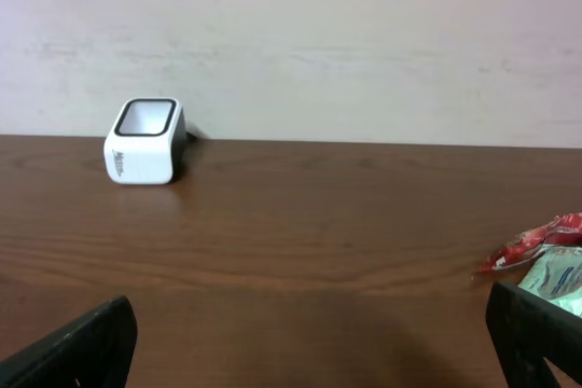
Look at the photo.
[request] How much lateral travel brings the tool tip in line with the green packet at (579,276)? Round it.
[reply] Right 24 centimeters
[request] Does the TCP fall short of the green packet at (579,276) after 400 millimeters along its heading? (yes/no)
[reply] No
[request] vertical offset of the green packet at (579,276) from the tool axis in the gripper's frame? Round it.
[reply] Down 12 centimeters
